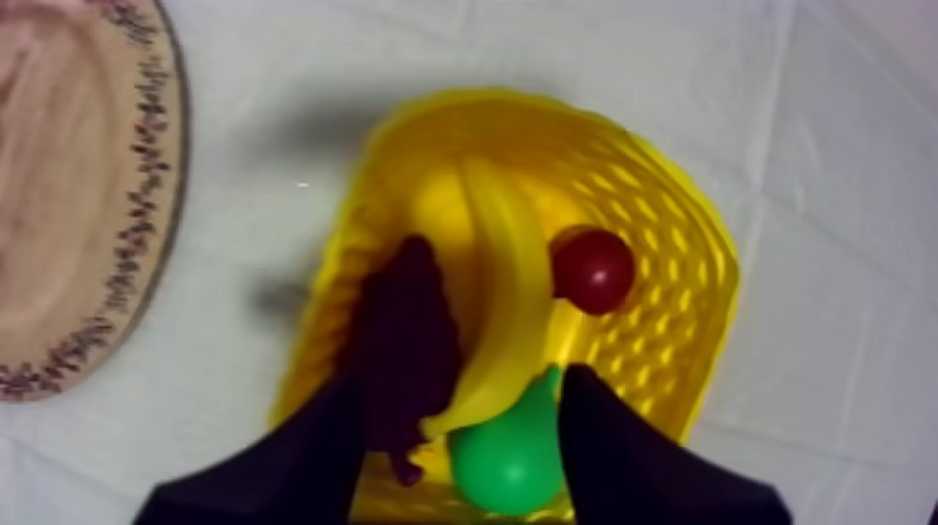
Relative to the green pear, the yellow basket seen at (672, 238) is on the right in the image.
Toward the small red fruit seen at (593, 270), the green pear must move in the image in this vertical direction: up.
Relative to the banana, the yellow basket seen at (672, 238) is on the right in the image.
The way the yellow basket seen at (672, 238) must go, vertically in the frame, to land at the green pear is down.
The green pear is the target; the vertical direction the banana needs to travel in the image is down.
